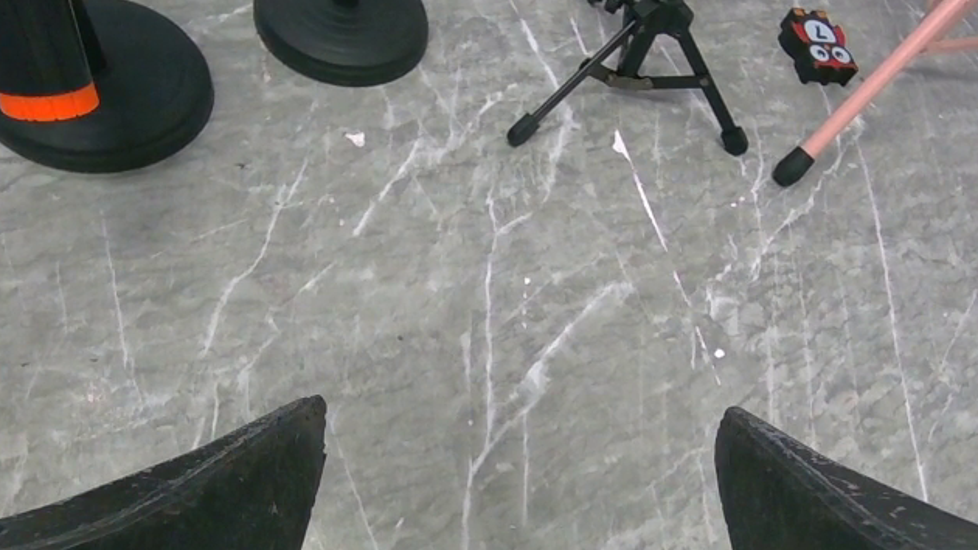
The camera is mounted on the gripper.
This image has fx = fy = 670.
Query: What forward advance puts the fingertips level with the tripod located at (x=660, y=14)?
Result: Around 0.338m.
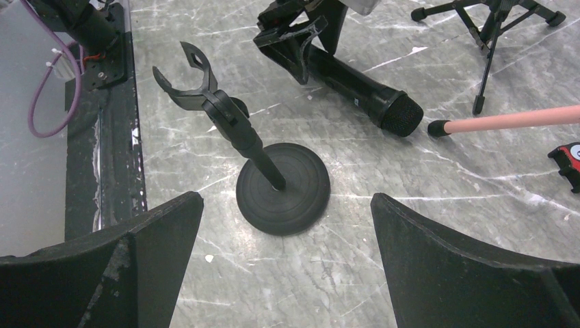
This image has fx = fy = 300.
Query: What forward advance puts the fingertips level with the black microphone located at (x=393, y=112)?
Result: Around 0.174m.
